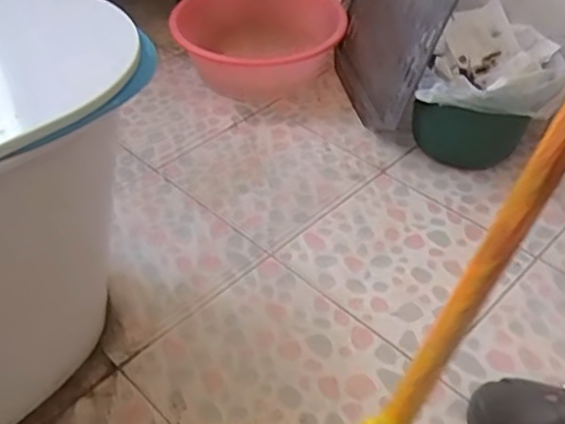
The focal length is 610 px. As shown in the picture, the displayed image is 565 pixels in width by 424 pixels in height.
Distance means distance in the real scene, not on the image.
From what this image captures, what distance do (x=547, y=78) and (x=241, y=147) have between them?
0.559m

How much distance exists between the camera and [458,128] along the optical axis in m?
1.195

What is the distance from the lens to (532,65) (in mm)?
1114

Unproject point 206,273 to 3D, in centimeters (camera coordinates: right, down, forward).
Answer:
(-12.1, 9.8, 96.4)

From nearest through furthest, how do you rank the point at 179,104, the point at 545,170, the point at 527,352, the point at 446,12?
the point at 545,170 < the point at 527,352 < the point at 446,12 < the point at 179,104

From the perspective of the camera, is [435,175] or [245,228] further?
[435,175]

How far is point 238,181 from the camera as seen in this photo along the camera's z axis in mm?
1153

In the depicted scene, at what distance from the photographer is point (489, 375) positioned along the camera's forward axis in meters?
0.857

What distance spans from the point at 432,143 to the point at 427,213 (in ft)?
0.605

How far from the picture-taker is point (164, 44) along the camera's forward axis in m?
1.472

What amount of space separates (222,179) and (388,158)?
1.065 ft

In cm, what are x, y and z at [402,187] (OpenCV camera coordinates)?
(21.9, -4.5, 113.7)

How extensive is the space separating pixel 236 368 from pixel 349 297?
0.214 meters

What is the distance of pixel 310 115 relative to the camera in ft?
4.253

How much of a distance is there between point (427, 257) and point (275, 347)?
1.010 feet

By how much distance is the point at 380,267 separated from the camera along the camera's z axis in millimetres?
999

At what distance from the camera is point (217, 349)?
87.2 centimetres

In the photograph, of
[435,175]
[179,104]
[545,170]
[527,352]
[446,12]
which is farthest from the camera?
[179,104]

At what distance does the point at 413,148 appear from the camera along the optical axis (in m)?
1.219

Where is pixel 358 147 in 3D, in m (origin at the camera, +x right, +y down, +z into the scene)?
(0.151, -0.129, 1.228)

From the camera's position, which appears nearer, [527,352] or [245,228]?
[527,352]

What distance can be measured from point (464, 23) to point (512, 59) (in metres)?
0.135

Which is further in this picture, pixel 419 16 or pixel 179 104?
pixel 179 104
